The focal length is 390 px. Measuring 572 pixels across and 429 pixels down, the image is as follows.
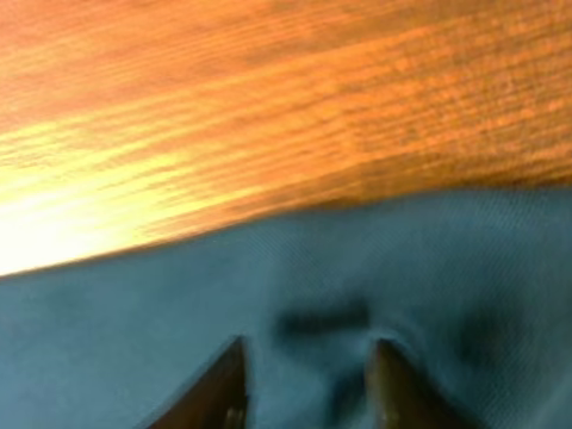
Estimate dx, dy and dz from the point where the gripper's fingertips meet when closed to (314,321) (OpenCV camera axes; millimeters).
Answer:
(0, -4, 17)

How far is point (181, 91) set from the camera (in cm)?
11.8

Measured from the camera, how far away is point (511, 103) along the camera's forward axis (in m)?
0.10

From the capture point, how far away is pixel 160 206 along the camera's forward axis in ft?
0.40

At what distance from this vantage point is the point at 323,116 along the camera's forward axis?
11.1 cm

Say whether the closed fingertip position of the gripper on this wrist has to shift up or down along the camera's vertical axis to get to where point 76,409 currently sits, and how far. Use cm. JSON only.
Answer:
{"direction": "down", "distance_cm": 2.7}

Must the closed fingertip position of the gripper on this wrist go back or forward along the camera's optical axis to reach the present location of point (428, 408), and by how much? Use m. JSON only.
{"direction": "back", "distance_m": 0.036}

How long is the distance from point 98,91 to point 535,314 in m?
0.14

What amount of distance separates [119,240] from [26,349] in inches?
1.86

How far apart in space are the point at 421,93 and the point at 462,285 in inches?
2.19

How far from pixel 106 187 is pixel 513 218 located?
0.393ft

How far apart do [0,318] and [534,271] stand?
0.535 feet

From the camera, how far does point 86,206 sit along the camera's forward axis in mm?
125

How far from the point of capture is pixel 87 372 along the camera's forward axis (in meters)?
0.13

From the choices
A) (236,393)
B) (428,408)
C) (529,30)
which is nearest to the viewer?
(428,408)

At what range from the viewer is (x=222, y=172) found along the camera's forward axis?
0.12 m

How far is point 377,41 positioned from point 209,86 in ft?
0.17

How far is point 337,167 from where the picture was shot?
111mm

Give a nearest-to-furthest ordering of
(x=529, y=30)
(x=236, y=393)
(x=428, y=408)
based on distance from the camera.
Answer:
(x=428, y=408), (x=236, y=393), (x=529, y=30)

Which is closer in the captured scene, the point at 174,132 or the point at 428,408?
the point at 428,408

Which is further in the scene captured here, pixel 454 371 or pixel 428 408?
pixel 454 371

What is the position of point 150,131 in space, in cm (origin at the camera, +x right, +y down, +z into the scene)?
(-4.1, -2.5, 12.0)

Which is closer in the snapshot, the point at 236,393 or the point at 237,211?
the point at 236,393

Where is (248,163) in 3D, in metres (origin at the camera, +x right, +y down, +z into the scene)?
(-0.011, -0.015, 0.115)

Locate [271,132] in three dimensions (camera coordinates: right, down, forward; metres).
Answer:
(-0.004, -0.024, 0.114)

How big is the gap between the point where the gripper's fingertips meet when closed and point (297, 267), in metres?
0.03

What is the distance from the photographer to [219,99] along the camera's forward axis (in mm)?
116
